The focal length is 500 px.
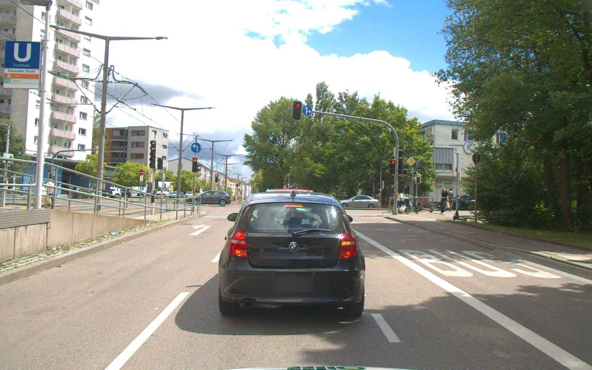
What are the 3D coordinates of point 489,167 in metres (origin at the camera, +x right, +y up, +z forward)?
(8.46, 0.61, 22.37)

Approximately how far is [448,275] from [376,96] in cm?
6521

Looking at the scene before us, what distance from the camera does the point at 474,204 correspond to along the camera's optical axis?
22.6 meters

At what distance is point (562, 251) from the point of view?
11707mm

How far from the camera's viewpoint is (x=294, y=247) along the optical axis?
523 centimetres

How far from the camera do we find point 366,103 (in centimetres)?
7296

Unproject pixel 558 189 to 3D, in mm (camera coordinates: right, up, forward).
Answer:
(10495, -274, 20289)

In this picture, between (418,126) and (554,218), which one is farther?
(418,126)

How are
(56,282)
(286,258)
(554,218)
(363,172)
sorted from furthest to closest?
1. (363,172)
2. (554,218)
3. (56,282)
4. (286,258)

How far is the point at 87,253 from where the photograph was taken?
10.5m

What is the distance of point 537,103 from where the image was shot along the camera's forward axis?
14633 mm

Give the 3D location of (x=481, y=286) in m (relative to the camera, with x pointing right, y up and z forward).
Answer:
(2.83, -1.57, 7.83)

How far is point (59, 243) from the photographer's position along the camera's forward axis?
10500 mm

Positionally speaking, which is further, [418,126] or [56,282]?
[418,126]

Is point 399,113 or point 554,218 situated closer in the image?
point 554,218

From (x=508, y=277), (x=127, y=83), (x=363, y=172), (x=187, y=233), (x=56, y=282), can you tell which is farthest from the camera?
(x=363, y=172)

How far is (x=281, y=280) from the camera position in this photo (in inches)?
205

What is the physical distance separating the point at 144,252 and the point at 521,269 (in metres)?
7.97

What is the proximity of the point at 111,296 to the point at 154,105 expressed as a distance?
4822 centimetres

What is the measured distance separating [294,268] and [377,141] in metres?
53.4

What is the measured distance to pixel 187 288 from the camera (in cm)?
733

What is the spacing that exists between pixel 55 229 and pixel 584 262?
10.6 meters

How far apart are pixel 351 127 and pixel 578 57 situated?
1653 inches
